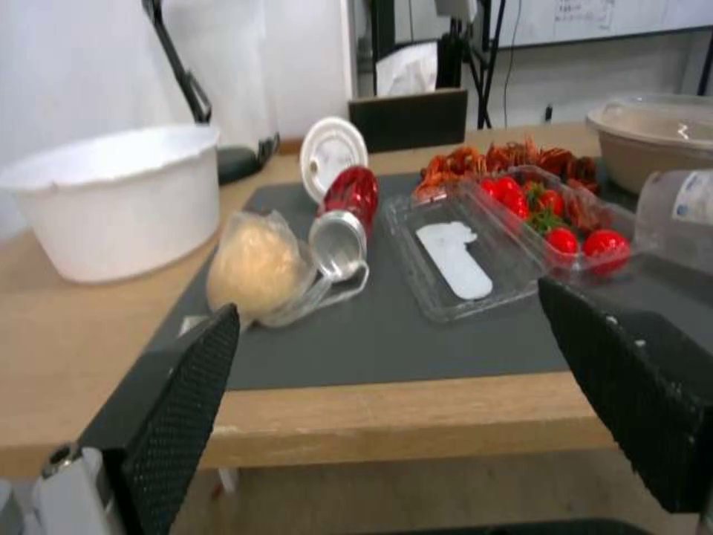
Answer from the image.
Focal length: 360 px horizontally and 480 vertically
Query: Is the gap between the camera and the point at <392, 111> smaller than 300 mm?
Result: no
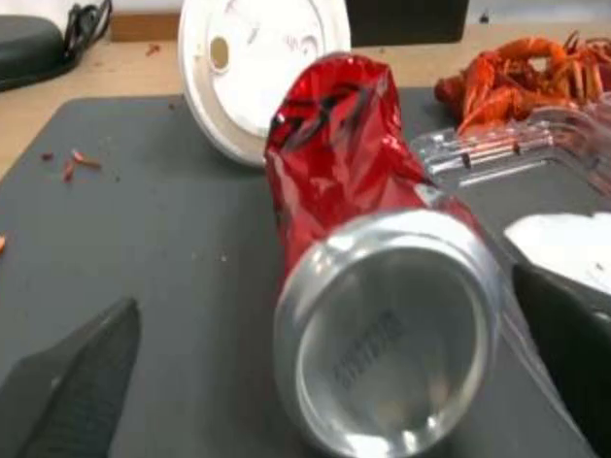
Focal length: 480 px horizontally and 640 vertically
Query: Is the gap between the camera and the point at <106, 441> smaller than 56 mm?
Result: no
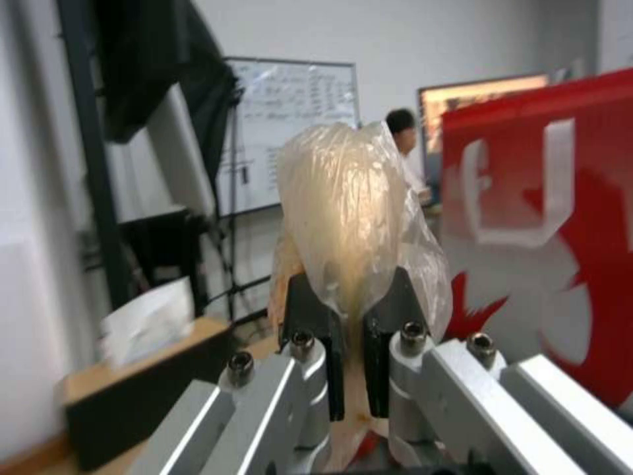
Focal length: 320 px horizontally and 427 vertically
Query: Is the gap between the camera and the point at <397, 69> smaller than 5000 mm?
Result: yes
